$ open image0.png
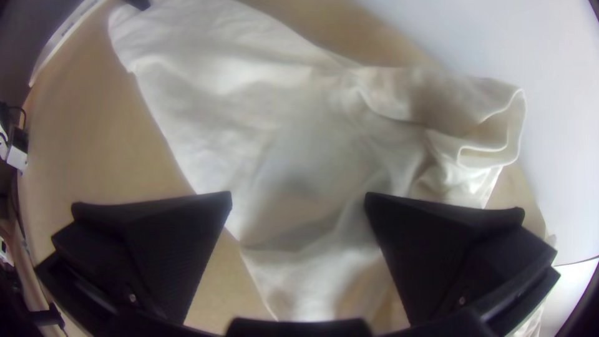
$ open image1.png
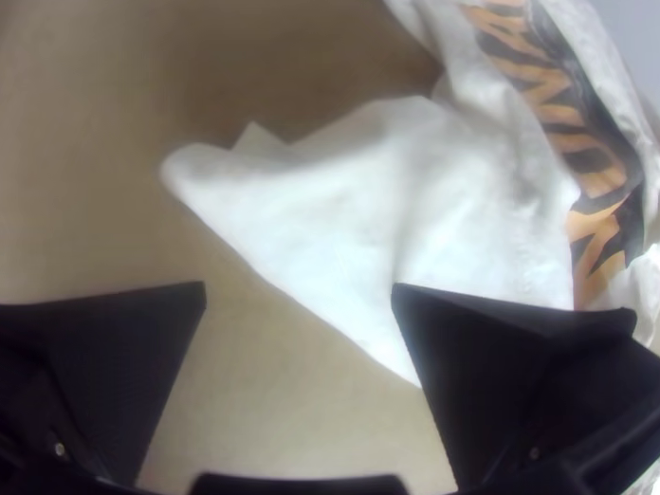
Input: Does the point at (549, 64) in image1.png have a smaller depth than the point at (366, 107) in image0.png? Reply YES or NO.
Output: NO.
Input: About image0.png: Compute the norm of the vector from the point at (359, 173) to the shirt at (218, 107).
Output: 0.121 m.
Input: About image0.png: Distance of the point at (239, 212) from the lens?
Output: 0.143 m.
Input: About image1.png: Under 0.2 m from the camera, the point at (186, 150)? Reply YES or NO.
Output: YES.
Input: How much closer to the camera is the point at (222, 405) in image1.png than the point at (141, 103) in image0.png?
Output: 0.057 m.
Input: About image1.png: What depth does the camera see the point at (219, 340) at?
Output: 0.135 m.
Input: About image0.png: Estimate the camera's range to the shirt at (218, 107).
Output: 0.164 m.
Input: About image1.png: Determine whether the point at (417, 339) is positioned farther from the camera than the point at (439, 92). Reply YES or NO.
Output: NO.
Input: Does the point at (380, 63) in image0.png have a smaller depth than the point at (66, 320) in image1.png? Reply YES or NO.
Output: NO.
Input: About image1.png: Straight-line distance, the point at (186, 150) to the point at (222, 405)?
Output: 0.121 m.
